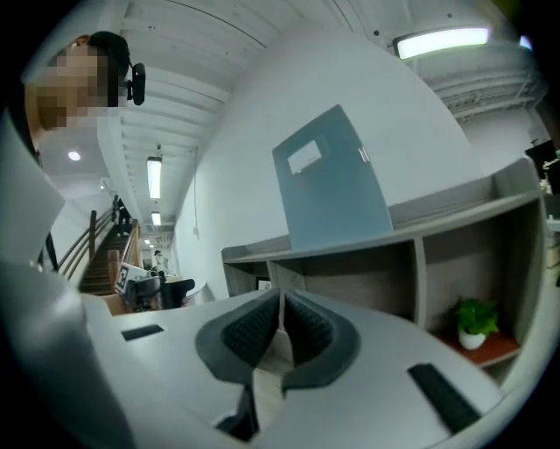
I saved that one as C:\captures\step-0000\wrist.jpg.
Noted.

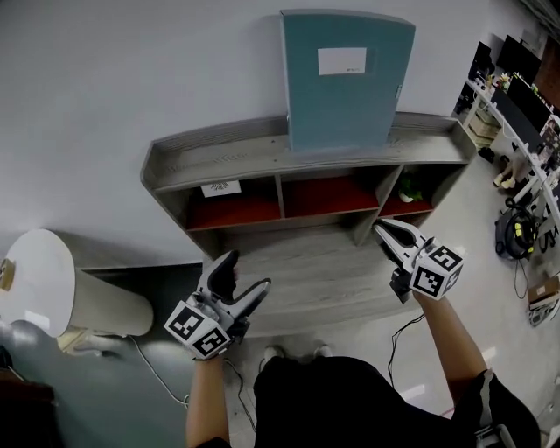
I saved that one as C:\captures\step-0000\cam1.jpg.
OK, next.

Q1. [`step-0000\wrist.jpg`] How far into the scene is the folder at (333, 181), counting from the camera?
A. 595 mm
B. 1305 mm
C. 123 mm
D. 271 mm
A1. D

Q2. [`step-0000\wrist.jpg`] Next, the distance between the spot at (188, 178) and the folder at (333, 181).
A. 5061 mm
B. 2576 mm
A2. B

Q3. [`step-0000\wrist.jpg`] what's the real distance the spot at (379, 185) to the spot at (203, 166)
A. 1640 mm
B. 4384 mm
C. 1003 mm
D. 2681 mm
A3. A

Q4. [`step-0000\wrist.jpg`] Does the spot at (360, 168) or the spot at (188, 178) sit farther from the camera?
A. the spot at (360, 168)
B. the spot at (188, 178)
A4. B

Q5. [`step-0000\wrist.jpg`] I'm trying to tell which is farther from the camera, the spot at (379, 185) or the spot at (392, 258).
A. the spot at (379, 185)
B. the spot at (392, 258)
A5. B

